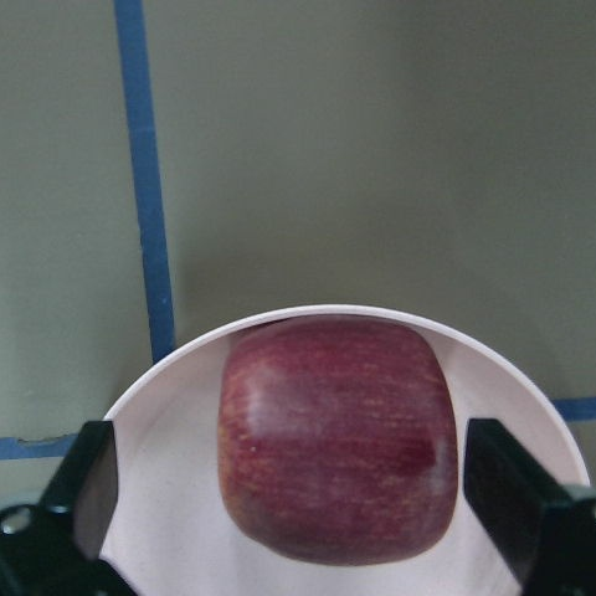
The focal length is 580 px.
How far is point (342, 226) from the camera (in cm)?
21.6
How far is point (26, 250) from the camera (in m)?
0.22
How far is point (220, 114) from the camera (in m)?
0.21
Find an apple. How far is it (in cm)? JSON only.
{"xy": [338, 446], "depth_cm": 15.0}
